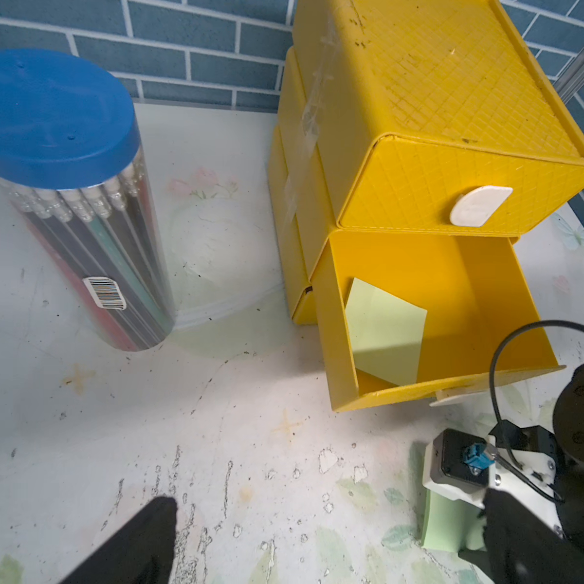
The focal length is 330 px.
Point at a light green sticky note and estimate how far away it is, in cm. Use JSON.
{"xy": [383, 333], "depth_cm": 29.4}
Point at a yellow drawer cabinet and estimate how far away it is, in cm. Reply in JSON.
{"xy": [429, 102], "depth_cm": 20.2}
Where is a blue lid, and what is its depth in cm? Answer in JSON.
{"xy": [58, 132], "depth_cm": 13.8}
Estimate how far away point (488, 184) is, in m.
0.221
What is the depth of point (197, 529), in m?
0.262
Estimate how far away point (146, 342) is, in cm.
29.4
